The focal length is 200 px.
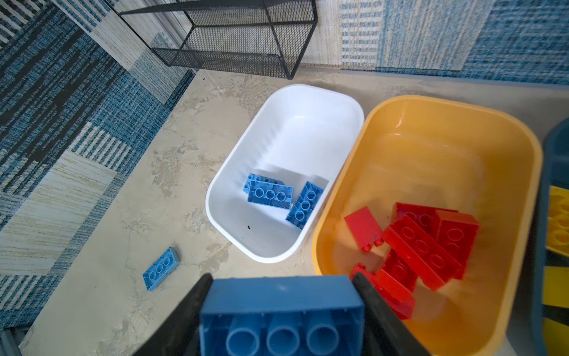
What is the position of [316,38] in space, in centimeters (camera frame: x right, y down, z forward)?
(6.8, -25.1, 39.2)

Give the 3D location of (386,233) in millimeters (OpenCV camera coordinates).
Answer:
(114, 58, 216)

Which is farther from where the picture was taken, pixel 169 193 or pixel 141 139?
pixel 141 139

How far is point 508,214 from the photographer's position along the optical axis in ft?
0.627

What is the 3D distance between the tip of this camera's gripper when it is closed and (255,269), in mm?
222

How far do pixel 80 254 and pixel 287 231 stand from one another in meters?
0.467

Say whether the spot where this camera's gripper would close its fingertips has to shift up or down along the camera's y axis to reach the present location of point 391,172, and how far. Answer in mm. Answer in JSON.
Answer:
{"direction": "up", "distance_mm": 54}

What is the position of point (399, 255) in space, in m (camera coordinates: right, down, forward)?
(0.123, 0.078, 0.210)

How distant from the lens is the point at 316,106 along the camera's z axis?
33.6 cm

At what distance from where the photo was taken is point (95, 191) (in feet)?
1.607

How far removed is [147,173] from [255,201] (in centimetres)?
32.0

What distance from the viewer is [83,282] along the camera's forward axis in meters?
0.397

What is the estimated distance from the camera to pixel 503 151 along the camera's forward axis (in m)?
0.223

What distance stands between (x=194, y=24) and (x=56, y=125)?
0.354 m

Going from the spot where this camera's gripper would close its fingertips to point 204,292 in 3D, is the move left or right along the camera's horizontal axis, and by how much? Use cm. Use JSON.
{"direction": "left", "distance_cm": 2.7}

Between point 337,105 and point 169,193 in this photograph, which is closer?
point 337,105

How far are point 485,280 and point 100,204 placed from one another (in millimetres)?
722

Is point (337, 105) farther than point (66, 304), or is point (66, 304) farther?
point (66, 304)

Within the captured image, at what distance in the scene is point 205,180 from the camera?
1.305 feet

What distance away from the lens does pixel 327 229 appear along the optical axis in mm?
241

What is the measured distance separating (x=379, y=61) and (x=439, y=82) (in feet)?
0.348

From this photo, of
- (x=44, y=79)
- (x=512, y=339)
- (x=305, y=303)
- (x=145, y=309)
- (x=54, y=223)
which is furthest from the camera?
(x=54, y=223)

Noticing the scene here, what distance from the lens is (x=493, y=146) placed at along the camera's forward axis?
233 millimetres

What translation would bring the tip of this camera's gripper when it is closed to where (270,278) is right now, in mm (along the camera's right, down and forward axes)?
(-3, -13, -17)

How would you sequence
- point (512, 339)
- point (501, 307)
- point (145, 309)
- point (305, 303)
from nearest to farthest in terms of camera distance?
1. point (305, 303)
2. point (501, 307)
3. point (512, 339)
4. point (145, 309)

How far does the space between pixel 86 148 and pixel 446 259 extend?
2.196ft

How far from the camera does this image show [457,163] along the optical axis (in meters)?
0.263
